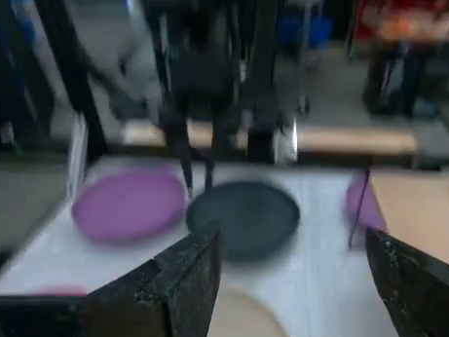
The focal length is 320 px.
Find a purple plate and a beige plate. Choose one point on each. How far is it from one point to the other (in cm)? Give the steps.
Purple plate: at (129, 207), depth ≈ 56.6 cm
Beige plate: at (245, 326), depth ≈ 39.0 cm
Offset across the image ≈ 25.4 cm
Depth offset = 56.6 - 39.0 = 17.6 cm
Straight-line distance = √(offset across the image² + depth offset²) = √(25.4² + 17.6²) = 30.9 cm
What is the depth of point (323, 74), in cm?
353.1
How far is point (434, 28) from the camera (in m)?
2.537
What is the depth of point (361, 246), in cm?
50.7
